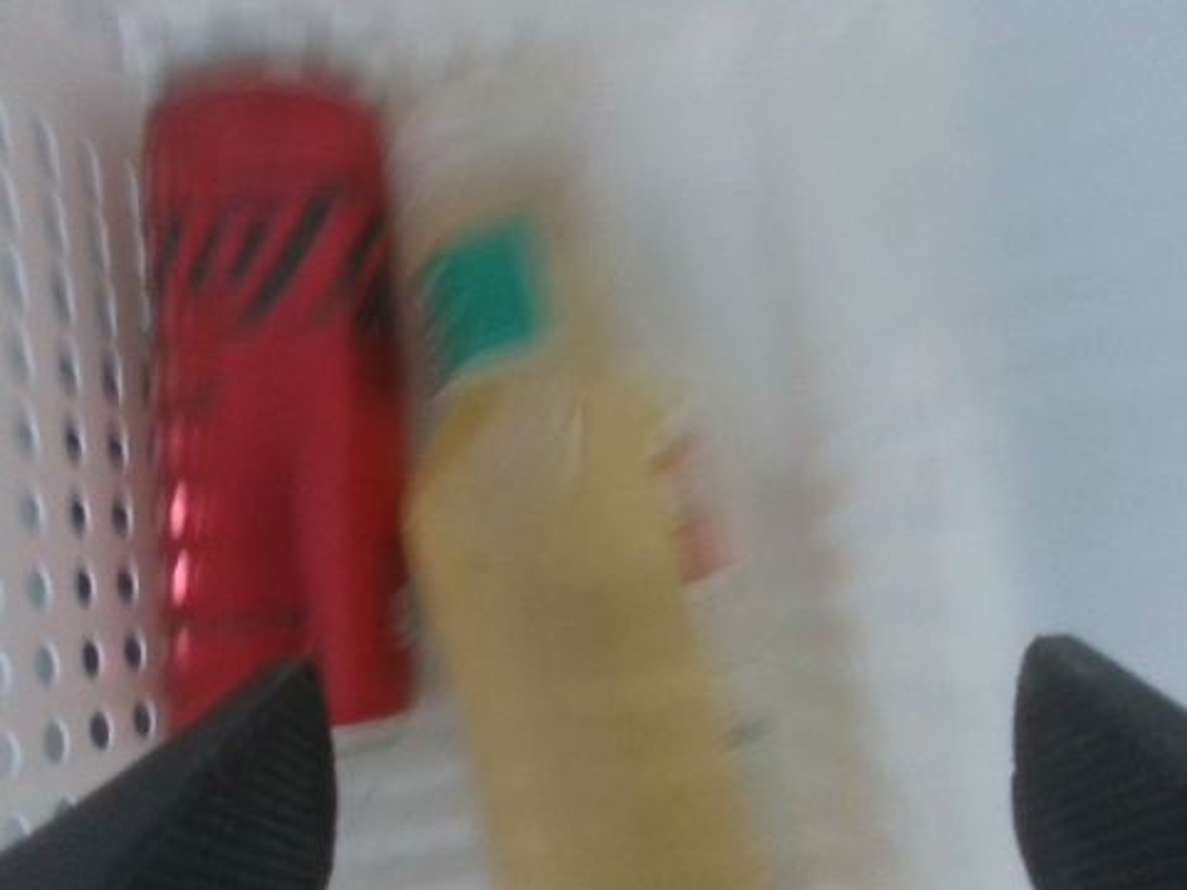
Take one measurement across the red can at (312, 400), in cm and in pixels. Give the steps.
Real size ~ 5.5 cm
Edge pixels: (157, 407), (402, 396)
Apparent size = sqrt((402 - 157)**2 + (407 - 396)**2) = 245 px
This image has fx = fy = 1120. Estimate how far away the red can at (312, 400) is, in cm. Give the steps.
Distance = focal length * real size / apparent size = 1120 * 5.5 / 245 = 25.1 cm
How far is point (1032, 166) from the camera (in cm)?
31.4
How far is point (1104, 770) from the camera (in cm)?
9.8
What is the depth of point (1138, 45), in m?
0.316
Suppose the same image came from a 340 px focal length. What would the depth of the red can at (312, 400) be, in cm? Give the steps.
Distance = focal length * real size / apparent size = 340 * 5.5 / 245 = 7.6 cm
